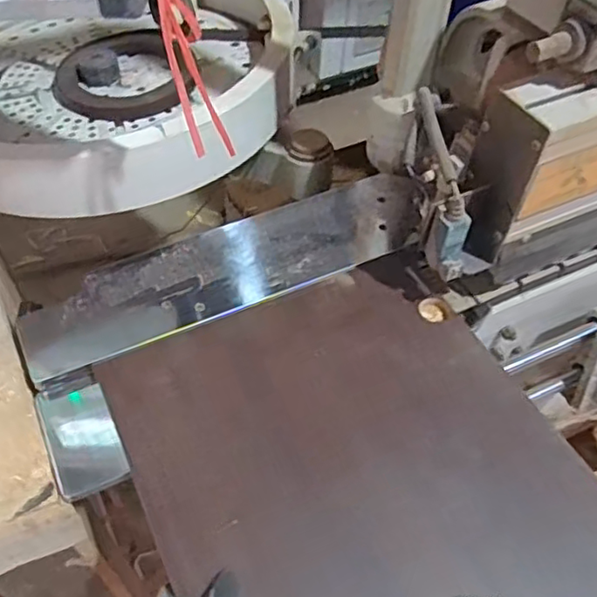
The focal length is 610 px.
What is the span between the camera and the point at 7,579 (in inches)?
26.79

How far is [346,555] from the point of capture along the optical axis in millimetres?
545

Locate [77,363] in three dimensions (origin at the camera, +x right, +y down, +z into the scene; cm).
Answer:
(-35.7, 10.6, 95.7)

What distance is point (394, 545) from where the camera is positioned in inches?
21.78

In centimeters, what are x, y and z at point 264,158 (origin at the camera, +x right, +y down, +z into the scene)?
(-5.8, -23.0, 102.6)

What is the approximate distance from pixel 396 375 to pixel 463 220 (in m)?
0.175

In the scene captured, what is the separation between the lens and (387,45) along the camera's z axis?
0.789 m

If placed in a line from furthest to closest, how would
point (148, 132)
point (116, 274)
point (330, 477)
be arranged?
point (148, 132), point (116, 274), point (330, 477)

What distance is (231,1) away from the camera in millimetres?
1179

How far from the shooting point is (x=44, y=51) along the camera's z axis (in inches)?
43.35

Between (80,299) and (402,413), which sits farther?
(80,299)

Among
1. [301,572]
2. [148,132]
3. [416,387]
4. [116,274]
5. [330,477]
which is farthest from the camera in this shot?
[148,132]

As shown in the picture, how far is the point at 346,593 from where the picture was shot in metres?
0.524

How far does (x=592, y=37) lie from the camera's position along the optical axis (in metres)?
0.569

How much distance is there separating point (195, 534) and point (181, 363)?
0.634 feet

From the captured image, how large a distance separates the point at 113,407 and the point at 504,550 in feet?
1.306

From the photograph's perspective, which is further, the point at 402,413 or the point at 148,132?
the point at 148,132

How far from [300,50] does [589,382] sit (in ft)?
2.262

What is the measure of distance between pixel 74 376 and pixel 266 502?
0.267 meters

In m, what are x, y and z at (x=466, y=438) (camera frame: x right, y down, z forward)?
(0.166, 0.141, 0.622)

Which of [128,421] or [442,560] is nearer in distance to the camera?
[442,560]

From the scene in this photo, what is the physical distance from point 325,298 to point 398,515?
0.265 m

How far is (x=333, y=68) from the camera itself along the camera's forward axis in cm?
238.4
